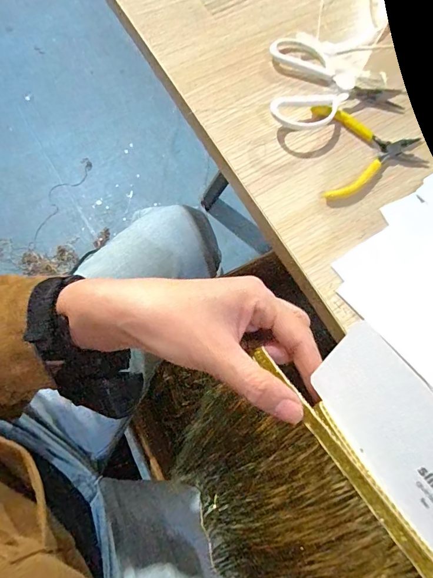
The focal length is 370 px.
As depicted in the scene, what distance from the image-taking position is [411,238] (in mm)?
333

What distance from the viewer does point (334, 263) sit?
12.64 inches

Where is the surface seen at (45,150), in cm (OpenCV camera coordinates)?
(-55.9, -45.1, 120.6)

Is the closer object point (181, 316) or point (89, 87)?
point (181, 316)

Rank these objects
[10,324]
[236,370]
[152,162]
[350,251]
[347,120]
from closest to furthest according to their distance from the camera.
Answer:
[236,370], [10,324], [350,251], [347,120], [152,162]

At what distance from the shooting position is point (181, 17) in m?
0.396

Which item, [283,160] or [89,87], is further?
[89,87]

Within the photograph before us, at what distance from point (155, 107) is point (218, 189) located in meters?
0.418

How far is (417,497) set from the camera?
177 mm

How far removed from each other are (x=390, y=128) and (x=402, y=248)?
12.8 cm

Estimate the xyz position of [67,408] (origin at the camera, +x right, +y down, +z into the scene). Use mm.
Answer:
(-177, 142, 440)

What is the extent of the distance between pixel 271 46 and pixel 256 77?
4.1 cm

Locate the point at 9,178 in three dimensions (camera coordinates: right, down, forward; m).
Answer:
(-0.659, -0.354, 1.180)

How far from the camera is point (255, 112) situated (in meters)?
0.366

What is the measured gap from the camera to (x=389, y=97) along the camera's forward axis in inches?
14.78

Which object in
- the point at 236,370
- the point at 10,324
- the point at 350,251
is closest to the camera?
the point at 236,370

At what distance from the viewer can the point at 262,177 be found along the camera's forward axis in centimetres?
34.4

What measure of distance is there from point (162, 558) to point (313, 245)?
0.366 m

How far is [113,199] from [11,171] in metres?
0.358

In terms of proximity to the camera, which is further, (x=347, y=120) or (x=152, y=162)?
(x=152, y=162)

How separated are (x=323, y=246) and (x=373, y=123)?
0.145 meters

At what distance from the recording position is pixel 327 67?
1.262ft

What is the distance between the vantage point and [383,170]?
1.153 ft
